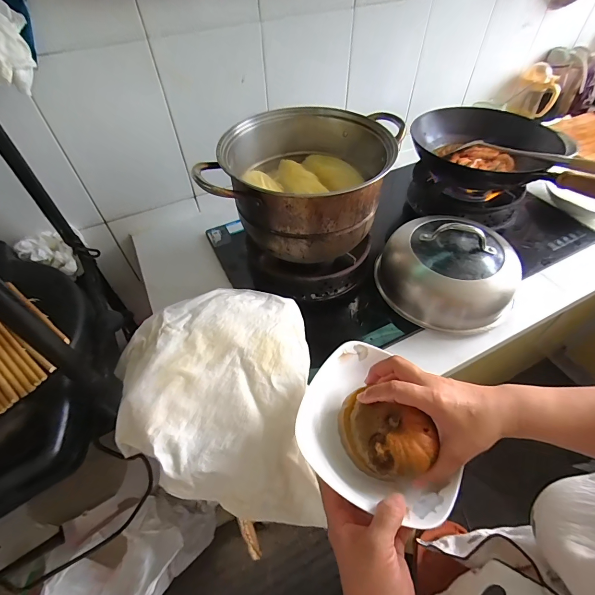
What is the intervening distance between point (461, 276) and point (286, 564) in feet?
3.331

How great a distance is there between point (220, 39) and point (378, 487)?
72.4cm

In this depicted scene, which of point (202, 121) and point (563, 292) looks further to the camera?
point (563, 292)

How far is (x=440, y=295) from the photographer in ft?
1.812

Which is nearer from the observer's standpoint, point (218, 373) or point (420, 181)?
point (218, 373)

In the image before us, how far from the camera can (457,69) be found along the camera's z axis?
3.442ft

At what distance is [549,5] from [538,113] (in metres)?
0.250

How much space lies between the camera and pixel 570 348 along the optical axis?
126.4cm

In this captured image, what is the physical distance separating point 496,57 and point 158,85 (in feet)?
3.148

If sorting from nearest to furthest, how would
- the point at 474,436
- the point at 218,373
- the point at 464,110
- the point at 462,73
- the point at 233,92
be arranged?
the point at 474,436, the point at 218,373, the point at 233,92, the point at 464,110, the point at 462,73

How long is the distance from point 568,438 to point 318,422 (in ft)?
0.801

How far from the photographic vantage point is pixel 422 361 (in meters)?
0.567

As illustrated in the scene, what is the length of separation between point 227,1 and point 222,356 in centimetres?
55.4

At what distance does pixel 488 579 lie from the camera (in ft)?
0.874

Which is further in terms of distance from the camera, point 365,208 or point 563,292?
point 563,292

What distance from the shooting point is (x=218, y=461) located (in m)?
0.385

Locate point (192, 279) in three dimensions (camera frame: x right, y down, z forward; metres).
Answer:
(-0.221, -0.037, 0.701)

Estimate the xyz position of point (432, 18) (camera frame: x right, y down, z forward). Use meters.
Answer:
(0.313, -0.648, 0.772)

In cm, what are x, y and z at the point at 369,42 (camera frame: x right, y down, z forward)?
(16.4, -58.1, 75.7)

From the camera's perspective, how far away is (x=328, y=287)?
24.09 inches

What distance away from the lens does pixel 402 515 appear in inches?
11.92

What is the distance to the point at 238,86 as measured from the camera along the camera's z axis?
2.125ft

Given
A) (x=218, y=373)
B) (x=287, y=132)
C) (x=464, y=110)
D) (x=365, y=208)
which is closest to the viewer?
(x=218, y=373)
